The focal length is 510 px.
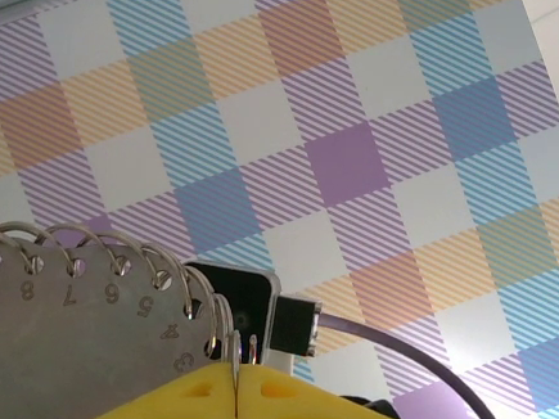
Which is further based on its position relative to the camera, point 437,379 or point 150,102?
point 437,379

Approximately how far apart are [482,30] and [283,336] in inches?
23.55

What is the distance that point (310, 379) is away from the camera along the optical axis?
2.160 feet

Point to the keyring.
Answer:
[21,343]

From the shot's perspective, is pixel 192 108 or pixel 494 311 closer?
pixel 192 108

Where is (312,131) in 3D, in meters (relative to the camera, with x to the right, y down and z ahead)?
(0.041, -0.099, 0.648)

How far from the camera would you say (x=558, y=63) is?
2.10 metres

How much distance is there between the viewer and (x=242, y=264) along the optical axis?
2.106ft

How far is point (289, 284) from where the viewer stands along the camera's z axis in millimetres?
651

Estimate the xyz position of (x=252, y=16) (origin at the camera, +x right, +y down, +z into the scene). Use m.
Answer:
(-0.035, -0.245, 0.633)

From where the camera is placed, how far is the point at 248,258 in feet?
2.11

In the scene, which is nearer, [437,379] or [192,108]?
[192,108]

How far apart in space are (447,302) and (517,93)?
0.29 meters

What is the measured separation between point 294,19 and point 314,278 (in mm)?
330

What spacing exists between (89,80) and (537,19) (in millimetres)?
2106

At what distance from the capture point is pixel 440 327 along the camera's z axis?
2.223 feet

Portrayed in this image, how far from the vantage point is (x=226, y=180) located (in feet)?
2.09

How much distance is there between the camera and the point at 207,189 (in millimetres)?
633
